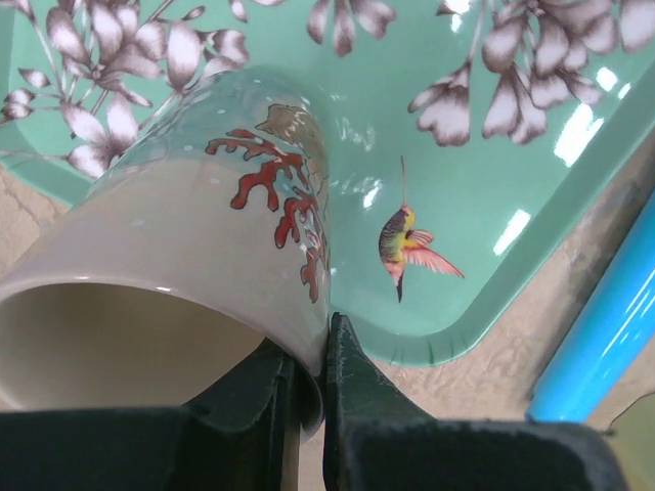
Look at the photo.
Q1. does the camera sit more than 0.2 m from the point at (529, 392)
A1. Yes.

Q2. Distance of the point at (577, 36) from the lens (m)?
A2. Estimated at 0.185 m.

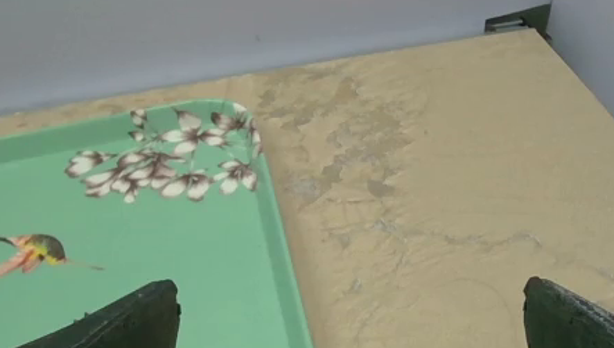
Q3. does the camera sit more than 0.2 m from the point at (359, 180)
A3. Yes.

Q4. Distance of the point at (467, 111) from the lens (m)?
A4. Estimated at 0.445 m.

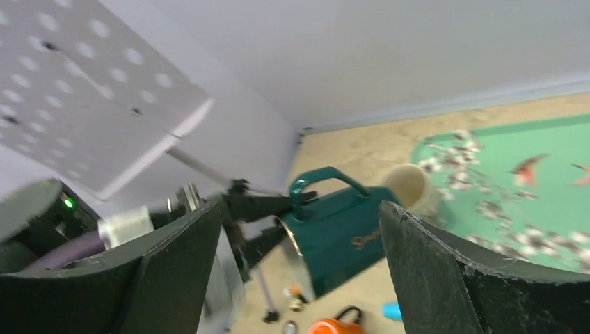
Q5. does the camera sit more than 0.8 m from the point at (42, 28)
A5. No.

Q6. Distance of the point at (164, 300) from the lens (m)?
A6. Estimated at 0.089 m.

